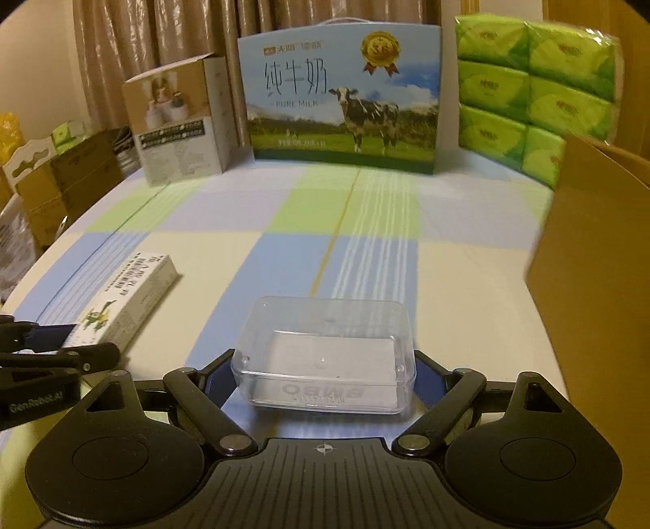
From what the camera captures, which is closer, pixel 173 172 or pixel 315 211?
pixel 315 211

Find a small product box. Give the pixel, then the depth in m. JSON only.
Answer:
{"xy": [178, 126], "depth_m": 0.356}

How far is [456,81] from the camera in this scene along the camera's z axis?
1.258ft

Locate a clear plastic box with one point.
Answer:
[325,349]

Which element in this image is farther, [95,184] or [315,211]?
[95,184]

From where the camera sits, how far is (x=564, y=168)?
143 millimetres

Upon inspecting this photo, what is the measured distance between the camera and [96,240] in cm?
31.5

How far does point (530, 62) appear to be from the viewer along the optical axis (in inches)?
10.21

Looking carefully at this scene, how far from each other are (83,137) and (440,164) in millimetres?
1330

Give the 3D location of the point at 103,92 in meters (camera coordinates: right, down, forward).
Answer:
(-1.237, -1.062, 1.111)

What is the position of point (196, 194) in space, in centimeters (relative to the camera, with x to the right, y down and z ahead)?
(-17.2, -11.7, 37.1)

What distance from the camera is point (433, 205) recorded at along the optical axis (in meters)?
0.31

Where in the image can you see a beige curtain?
(162, 32)

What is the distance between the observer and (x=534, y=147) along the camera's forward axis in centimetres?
33.5

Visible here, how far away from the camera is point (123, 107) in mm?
1187

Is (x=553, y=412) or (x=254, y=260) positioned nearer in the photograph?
(x=553, y=412)

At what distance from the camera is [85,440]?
4.4 cm

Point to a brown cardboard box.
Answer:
(588, 260)

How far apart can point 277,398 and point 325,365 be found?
24 millimetres

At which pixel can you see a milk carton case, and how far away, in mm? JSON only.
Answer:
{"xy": [345, 97], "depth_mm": 333}

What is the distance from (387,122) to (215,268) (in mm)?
269

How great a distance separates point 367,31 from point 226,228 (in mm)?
284
